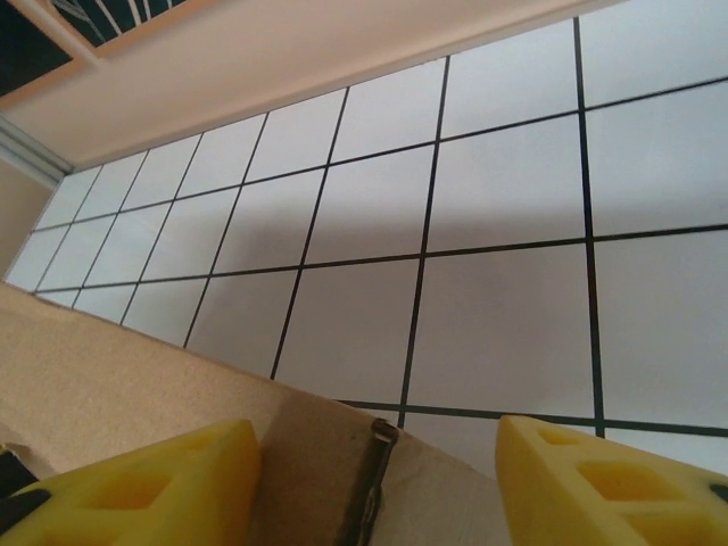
Guess how far pixel x=504, y=298 is from the lens. Use centimeters. Return JSON. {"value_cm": 25.7}
Guess how far pixel x=559, y=220 is from the lens. Use centimeters. Return JSON. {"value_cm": 26.4}
Guess how far pixel x=613, y=97 is from the lens. Use centimeters. Return JSON. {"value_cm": 28.6}
Guess how far pixel x=667, y=192 is from the lens. Use centimeters. Return JSON. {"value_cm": 24.2}
